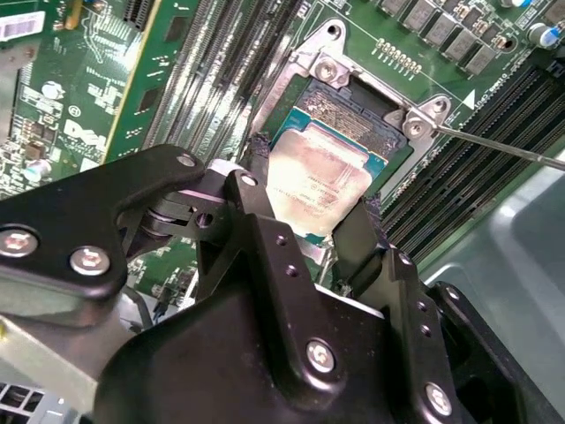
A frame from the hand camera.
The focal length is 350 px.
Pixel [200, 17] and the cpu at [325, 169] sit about 75 mm from each other.
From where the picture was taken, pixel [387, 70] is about 143 mm away.
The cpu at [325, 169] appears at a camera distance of 143 mm.
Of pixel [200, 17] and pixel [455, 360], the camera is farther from pixel [200, 17].
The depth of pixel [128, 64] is 146 mm.
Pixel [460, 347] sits 99 mm from the camera.
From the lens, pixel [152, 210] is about 99 mm away.
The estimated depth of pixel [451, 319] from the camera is 104 mm.
